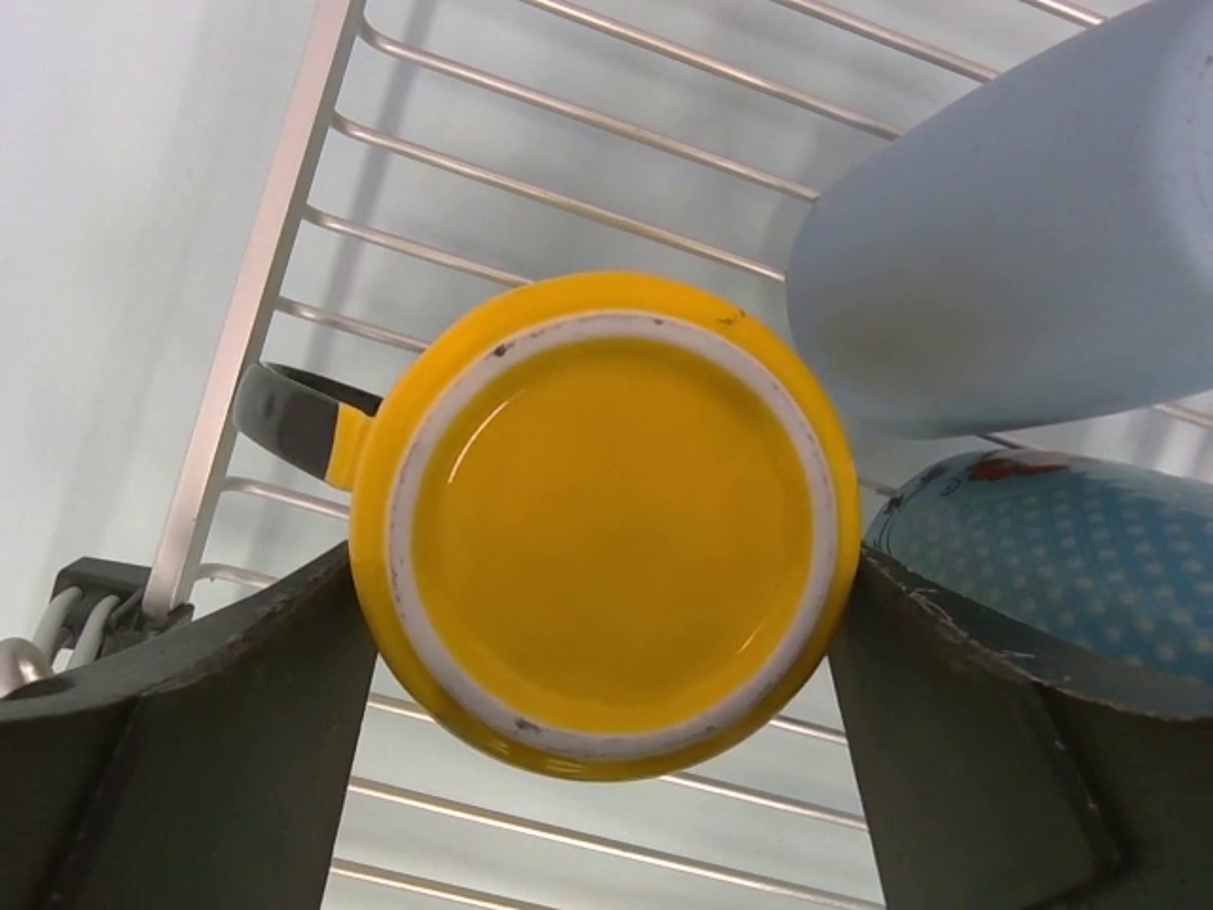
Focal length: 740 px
Pushing the blue mug near (1085, 548) in a straight line until it touches the yellow mug near (603, 507): which way does the blue mug near (1085, 548) travel in the camera's view, left or right?
A: right B: left
-> B
Compared with the blue mug near (1085, 548), which side edge of the frame is the yellow mug near (603, 507) closer to, right or left?
A: left B: right
-> A
